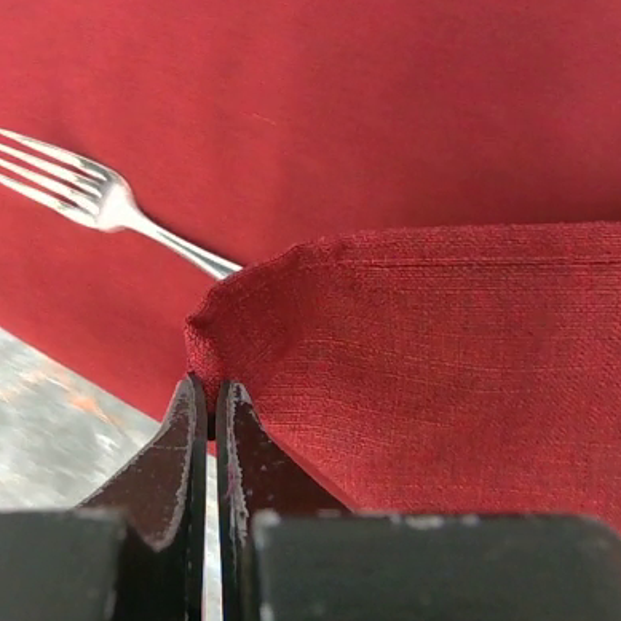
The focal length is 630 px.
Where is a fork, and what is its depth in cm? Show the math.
Location: (90, 193)
Edge pixels: (102, 230), (124, 177)
Apparent size = √((124 - 102)² + (230 - 177)²) = 57 px
Real size ≈ 2.4 cm
Depth = focal length · real size / apparent size = 630 · 2.4 / 57 = 26.5 cm
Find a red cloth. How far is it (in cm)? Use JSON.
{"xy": [288, 85], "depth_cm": 23.0}
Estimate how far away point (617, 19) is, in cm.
18.3
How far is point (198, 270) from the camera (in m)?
0.246
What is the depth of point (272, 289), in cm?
19.7
